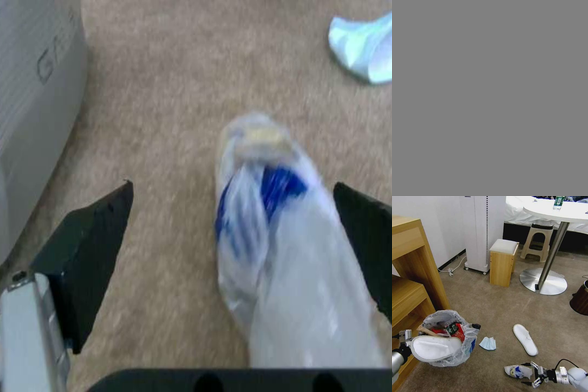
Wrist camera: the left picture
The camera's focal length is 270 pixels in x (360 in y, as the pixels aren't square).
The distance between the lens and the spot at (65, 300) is 78 millimeters.
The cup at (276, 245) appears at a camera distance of 137 millimeters.
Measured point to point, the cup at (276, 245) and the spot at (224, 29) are 332 millimeters apart.
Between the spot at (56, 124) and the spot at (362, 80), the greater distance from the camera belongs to the spot at (362, 80).
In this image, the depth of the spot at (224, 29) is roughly 395 millimeters.
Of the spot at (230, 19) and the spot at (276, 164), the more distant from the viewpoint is the spot at (230, 19).
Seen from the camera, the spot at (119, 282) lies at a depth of 189 millimeters.
